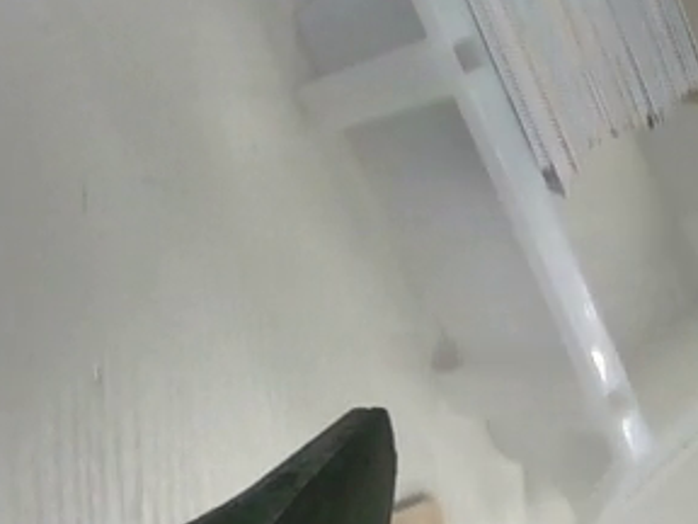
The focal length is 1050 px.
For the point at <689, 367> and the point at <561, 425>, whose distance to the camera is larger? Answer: The point at <689, 367>.
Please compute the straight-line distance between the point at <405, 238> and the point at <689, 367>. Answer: ~0.104 m.
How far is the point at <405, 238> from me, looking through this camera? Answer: ~0.298 m.
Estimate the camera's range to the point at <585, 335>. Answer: ~0.238 m.
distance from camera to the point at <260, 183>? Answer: ~0.287 m.
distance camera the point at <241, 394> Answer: ~0.283 m.
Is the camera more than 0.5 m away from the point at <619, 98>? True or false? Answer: False.
